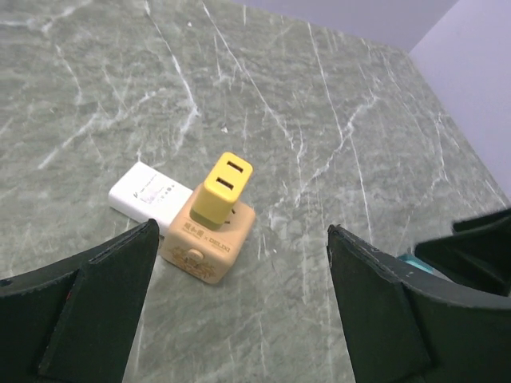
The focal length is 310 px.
Out of the white adapter seen at (144, 195) and the beige socket block seen at (203, 251), the one positioned closer to the gripper's fingertips is the beige socket block.
As seen in the photo, from the gripper the charger seen at (206, 234) is off to the left.
